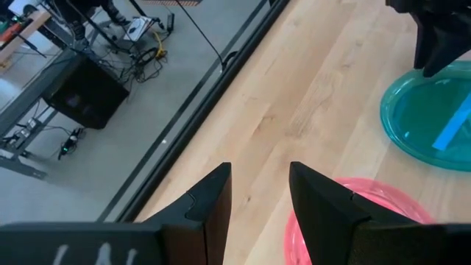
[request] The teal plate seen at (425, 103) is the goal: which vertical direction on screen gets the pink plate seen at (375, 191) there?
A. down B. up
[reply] B
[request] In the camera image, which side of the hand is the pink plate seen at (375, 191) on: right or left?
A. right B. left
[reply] A
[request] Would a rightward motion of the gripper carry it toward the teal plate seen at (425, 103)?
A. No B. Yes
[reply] B
